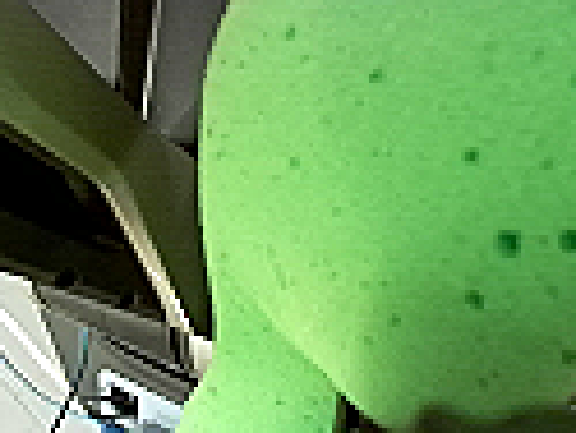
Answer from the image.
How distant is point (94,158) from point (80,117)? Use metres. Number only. 0.016
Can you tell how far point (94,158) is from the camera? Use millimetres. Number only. 156
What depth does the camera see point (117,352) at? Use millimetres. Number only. 393
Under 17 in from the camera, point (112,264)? yes
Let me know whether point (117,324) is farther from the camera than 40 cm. no
